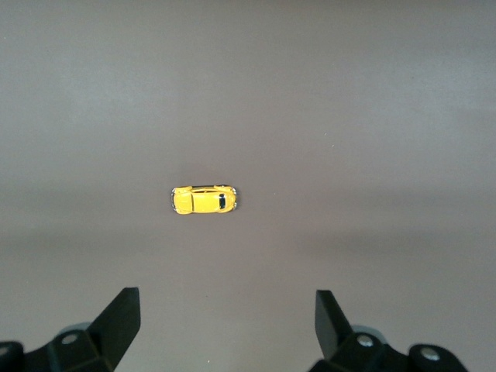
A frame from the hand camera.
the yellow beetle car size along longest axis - 11.0 centimetres
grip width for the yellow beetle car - 4.4 centimetres
